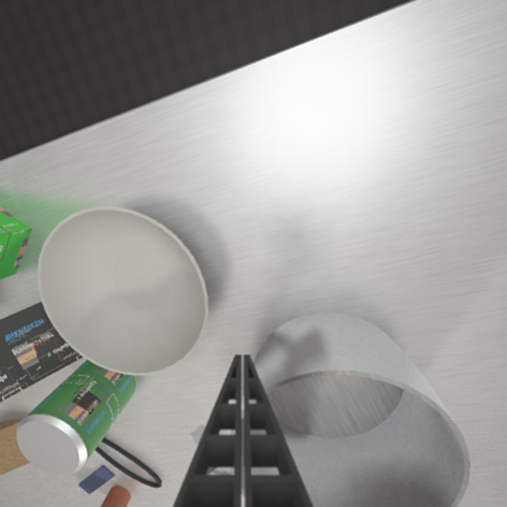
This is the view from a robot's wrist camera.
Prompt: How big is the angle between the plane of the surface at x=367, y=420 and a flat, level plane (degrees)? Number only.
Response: 0

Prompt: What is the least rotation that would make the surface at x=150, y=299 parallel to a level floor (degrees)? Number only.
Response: 0

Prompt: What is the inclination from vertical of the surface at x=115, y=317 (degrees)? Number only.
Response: 52

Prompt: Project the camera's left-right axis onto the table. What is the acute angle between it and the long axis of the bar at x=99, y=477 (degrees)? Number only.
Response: 44

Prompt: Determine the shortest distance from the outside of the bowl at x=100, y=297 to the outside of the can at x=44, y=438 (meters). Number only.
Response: 0.024

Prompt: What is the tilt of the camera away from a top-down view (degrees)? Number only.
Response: 17

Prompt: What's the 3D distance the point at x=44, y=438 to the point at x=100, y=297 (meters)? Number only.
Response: 0.144

